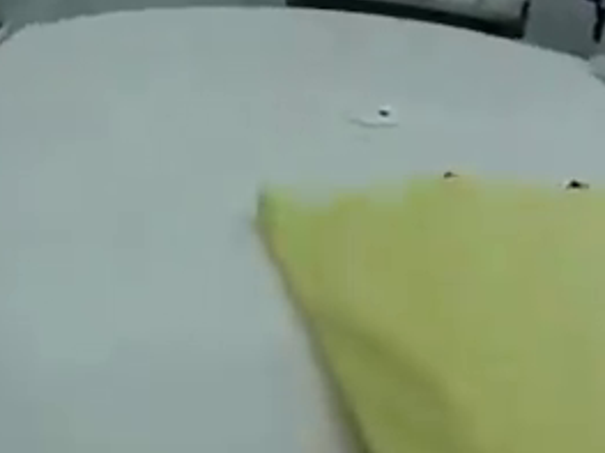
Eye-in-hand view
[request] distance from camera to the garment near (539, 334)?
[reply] around 18.9 centimetres
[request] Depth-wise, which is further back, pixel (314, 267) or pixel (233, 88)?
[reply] pixel (233, 88)
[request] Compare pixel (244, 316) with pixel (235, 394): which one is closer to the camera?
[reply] pixel (235, 394)
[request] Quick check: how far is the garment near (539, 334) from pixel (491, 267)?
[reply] around 4.7 centimetres
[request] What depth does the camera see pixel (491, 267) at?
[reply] around 22.7 centimetres
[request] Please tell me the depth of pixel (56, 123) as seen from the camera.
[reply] around 36.3 centimetres
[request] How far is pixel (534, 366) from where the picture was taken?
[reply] around 17.2 centimetres
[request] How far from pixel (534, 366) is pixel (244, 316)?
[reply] around 12.0 centimetres
